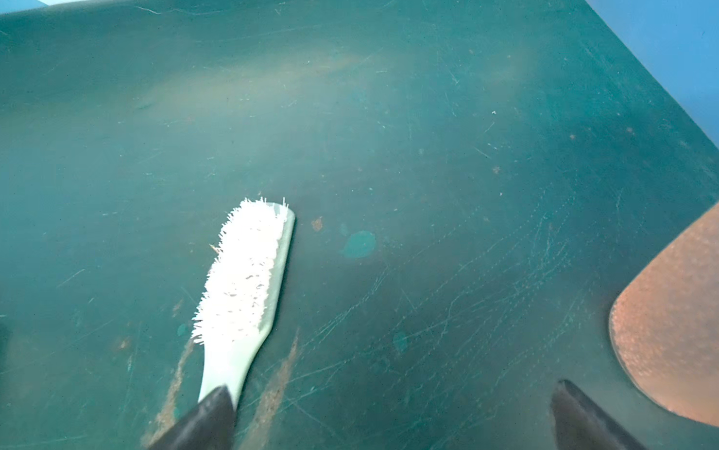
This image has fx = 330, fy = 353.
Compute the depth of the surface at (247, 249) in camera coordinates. 181mm.
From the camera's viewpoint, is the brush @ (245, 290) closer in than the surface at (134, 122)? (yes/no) Yes.
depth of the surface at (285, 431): 153mm.
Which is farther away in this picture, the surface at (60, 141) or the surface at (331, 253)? The surface at (60, 141).
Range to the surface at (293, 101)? 247mm.
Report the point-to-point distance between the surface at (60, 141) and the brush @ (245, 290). 196mm.
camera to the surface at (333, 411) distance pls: 153mm.
